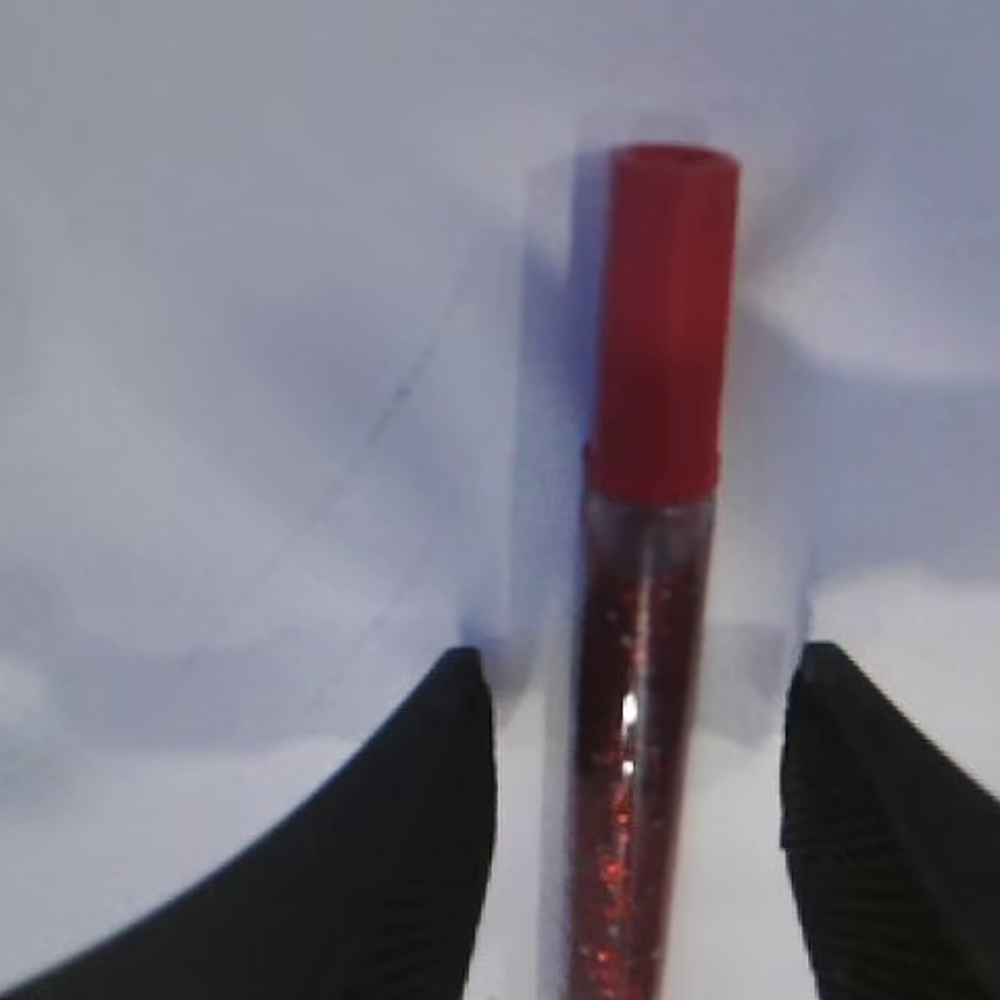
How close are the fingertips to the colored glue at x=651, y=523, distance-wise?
approx. 26mm
